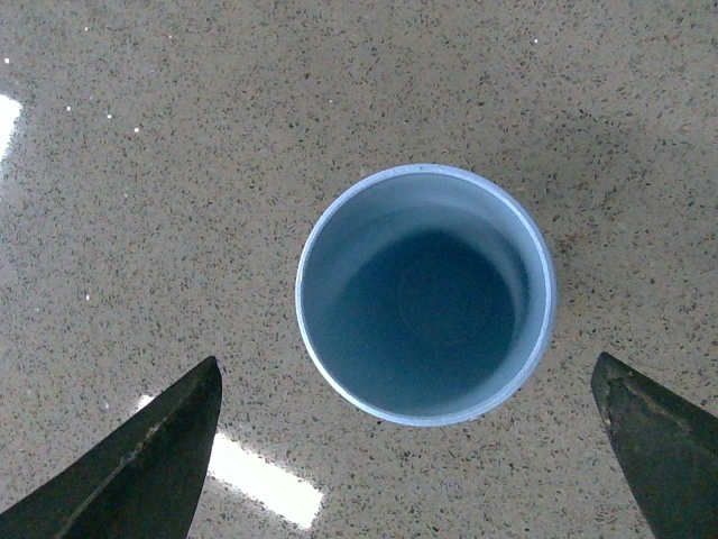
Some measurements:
Input: The point at [366, 441] is how far from the camera? Give it in centimeters. Tell me briefly.
Output: Estimated at 23.4 cm.
Input: What is the true 3D distance from the point at [709, 268] to the point at [97, 290]? Give it in centimeters. Tell me briefly.
Output: Approximately 33.9 cm.
Input: Which is farther out, the point at [709, 268] or the point at [97, 290]? Tell me briefly.
Output: The point at [97, 290].
Input: How far is the point at [506, 396] from where the picture was taken? Give it in centimeters. Tell me briefly.
Output: 12.2 cm, roughly.
Input: distance between the point at [662, 72] and the point at [534, 197]? Give it in centimeters. Tell me briefly.
Output: Looks like 8.5 cm.
